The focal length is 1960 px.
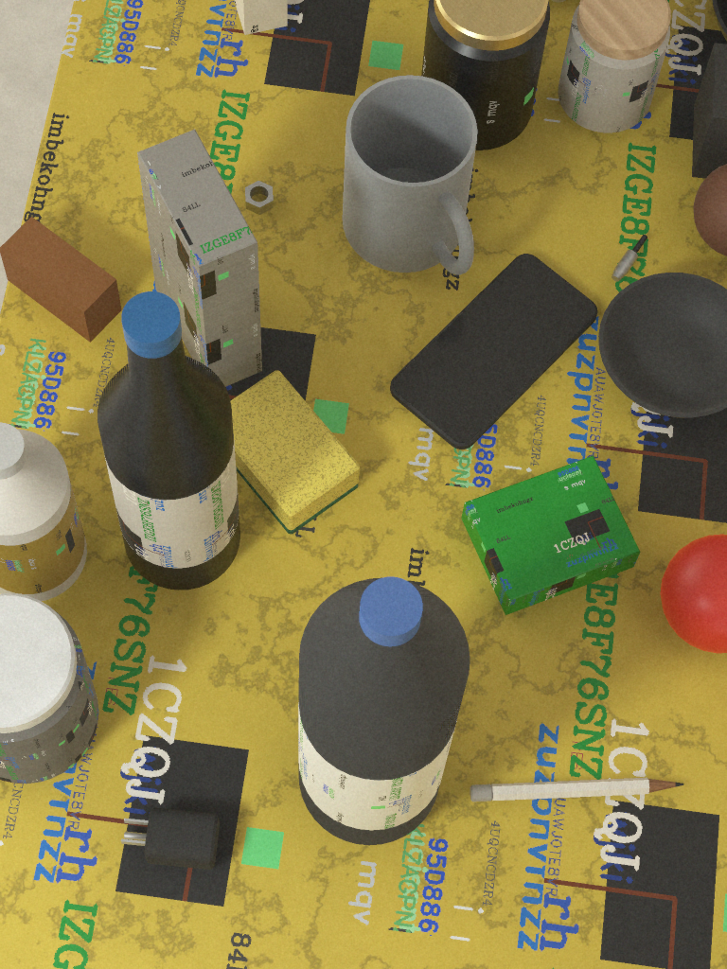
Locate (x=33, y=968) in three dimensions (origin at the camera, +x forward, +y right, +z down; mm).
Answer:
(1168, -196, 288)

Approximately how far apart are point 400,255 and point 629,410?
18.8cm

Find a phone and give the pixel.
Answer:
(493, 351)

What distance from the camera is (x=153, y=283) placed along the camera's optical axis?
1354 mm

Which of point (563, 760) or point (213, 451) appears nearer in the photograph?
point (213, 451)

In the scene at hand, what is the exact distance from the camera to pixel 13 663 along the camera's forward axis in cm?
111.9

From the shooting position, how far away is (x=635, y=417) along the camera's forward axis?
52.14 inches

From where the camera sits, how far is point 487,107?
1.348m

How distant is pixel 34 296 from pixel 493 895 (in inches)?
19.96

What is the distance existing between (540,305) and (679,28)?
0.264 metres

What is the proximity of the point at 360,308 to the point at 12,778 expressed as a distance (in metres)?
0.399

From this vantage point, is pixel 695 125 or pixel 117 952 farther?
pixel 695 125

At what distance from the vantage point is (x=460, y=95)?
1290 millimetres

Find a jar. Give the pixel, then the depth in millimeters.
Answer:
(613, 61), 1335 millimeters

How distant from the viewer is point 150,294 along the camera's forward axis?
1.009m

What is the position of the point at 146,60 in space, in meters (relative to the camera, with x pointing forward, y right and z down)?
(1.427, -0.158, -0.309)

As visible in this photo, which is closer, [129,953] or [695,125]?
[129,953]

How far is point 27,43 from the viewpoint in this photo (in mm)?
2558

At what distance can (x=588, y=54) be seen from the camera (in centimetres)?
133.9
